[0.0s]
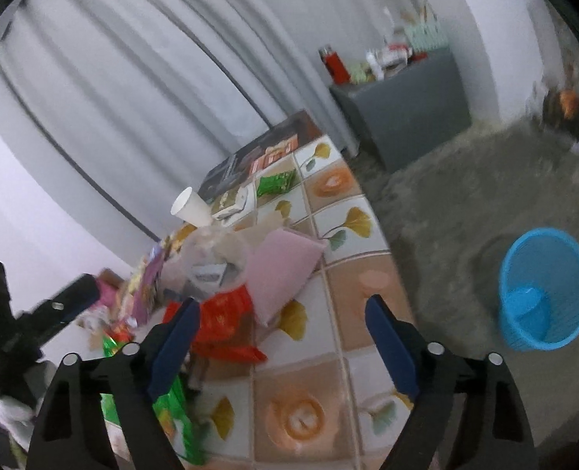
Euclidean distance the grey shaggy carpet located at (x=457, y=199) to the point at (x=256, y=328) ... 831 millimeters.
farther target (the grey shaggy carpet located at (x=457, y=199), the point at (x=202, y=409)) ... The grey shaggy carpet located at (x=457, y=199).
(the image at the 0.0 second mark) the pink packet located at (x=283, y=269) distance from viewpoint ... 257 millimeters.
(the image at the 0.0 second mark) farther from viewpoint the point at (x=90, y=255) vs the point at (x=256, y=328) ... The point at (x=90, y=255).
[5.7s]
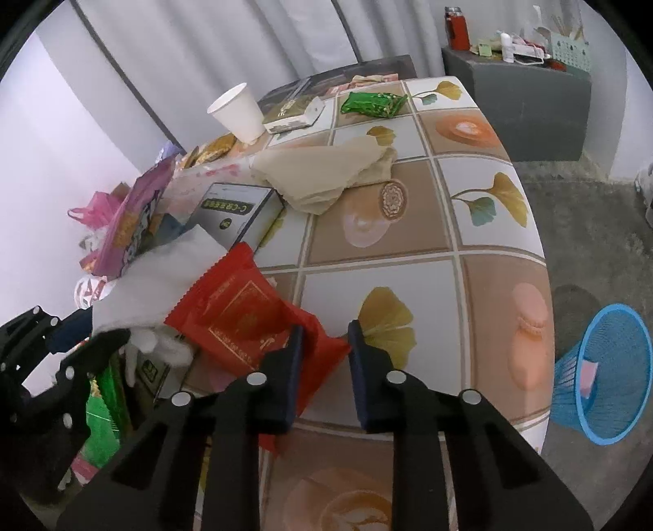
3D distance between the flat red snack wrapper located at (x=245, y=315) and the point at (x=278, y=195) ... 109 millimeters.
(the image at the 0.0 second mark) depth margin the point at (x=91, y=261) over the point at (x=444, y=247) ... 426 millimeters.
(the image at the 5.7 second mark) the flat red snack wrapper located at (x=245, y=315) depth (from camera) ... 138 millimeters.
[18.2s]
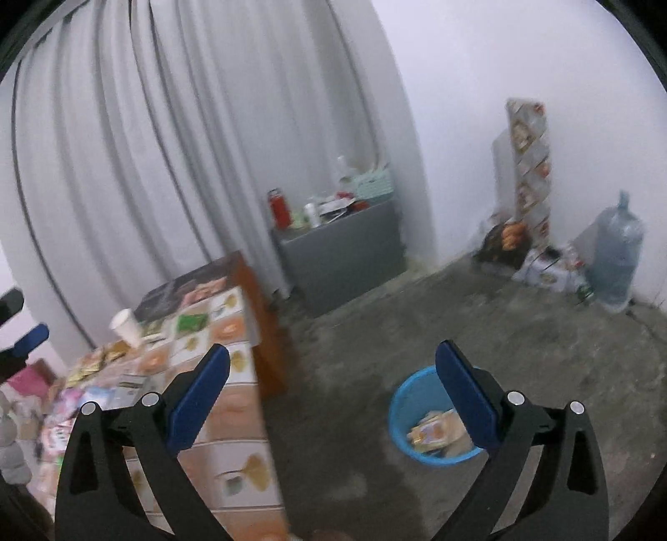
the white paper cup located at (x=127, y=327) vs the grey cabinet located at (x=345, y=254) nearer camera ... The white paper cup.
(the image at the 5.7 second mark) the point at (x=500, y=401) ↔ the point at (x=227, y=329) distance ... 152 millimeters.
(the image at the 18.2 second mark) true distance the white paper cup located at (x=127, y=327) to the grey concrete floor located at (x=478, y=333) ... 1123 millimeters.
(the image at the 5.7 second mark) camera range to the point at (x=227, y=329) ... 135 millimeters.
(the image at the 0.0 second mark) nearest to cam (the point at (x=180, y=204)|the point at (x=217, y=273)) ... The point at (x=217, y=273).
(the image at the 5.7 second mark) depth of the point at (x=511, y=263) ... 119 millimeters.
